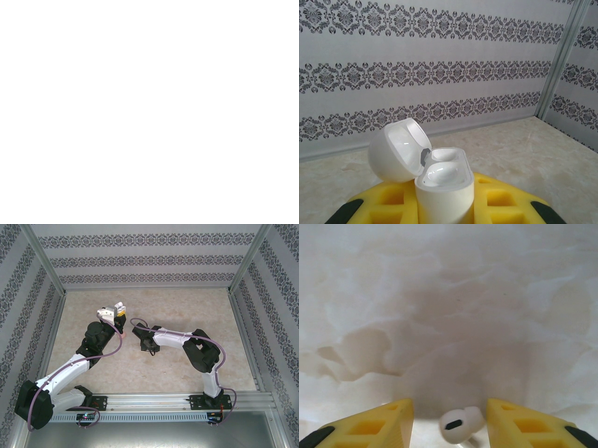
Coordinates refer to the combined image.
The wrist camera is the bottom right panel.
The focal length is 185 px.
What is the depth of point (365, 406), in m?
0.100
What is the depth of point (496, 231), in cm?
8.1
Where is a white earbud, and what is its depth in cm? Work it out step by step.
Location: (459, 425)
Edges: (442, 433), (481, 415)
Span in pixels = sqrt((481 - 442)^2 + (433 - 415)^2) = 43 px
Physical span ≈ 2.2 cm
Depth = focal length * physical span / span in pixels = 185 * 2.2 / 43 = 9.5 cm
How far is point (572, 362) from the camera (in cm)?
8.9
